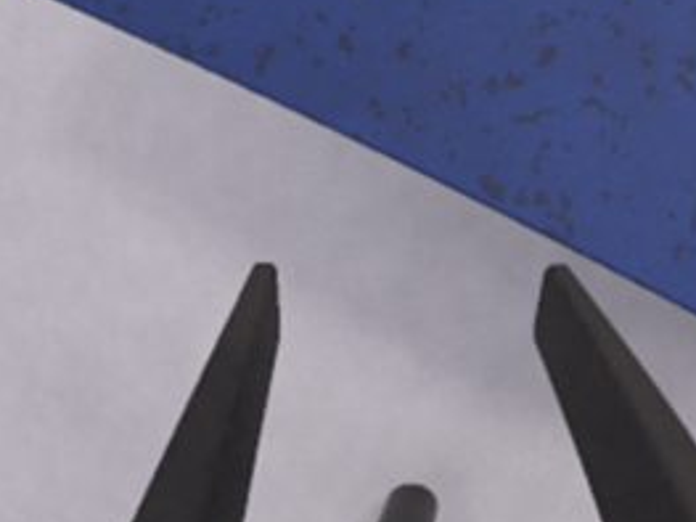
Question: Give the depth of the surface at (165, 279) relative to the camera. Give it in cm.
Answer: Approx. 102 cm

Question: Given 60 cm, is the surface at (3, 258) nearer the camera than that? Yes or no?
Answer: No

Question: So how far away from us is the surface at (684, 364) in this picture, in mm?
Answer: Approx. 814 mm

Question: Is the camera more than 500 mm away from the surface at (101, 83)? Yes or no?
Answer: Yes

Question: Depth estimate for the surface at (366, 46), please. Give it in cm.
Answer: Approx. 27 cm

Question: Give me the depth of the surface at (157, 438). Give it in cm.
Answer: Approx. 105 cm

